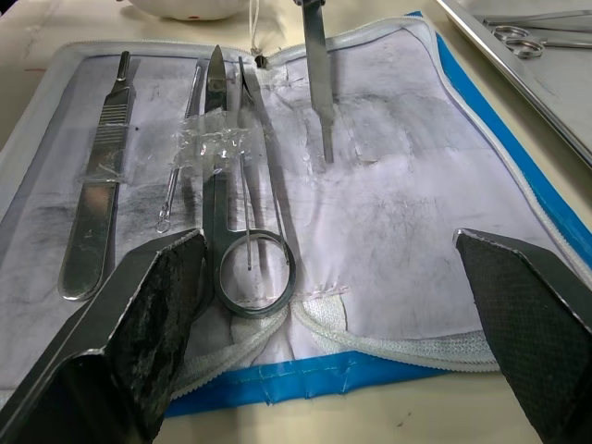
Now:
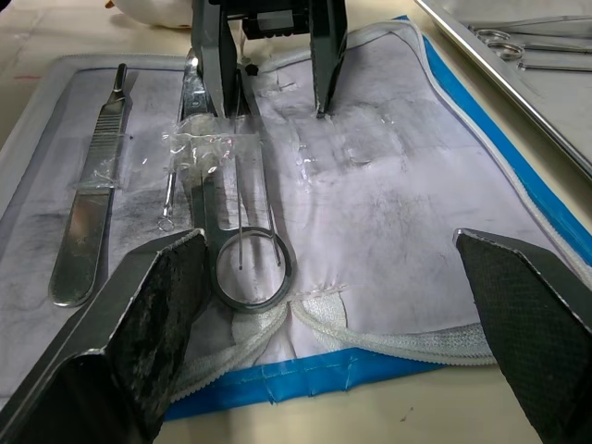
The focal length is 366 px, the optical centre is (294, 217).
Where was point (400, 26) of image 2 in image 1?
[413, 22]
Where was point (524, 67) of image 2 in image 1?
[539, 65]
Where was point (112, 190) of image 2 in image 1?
[117, 183]
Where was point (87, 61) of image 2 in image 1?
[95, 50]
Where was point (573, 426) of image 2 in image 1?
on the gripper
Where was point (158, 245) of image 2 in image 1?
on the gripper
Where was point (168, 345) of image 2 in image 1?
on the gripper
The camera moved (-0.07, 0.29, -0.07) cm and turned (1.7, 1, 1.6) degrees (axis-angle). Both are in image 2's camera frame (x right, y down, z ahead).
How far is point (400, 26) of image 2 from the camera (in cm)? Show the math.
Match in image 1: (413, 22)
Lens distortion: small
Corrected for the turn = (413, 22) rotated by (-1.7, -1, -1.6) degrees = (399, 34)
Parallax in y = 34 - 26 = 8 px, too small to triangulate
Estimated depth: about 18.2 cm
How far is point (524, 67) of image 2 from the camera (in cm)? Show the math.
Match in image 1: (539, 65)
Lens distortion: small
Corrected for the turn = (539, 65) rotated by (-1.7, -1, -1.6) degrees = (523, 73)
Parallax in y = 73 - 67 = 6 px, too small to triangulate
Estimated depth: about 18.0 cm
